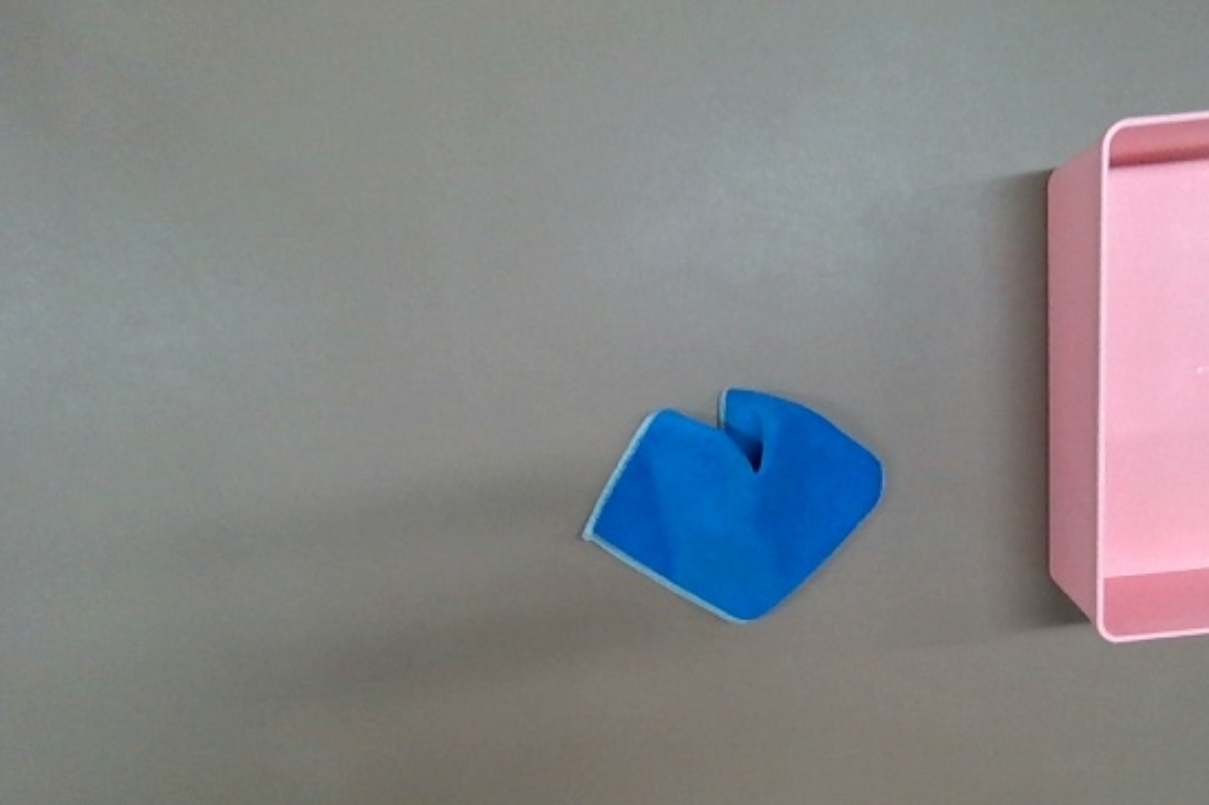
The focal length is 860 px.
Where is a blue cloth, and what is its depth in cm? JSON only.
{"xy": [726, 512], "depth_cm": 62.8}
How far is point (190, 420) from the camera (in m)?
0.623
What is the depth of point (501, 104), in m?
0.572
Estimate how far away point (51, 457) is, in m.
0.629
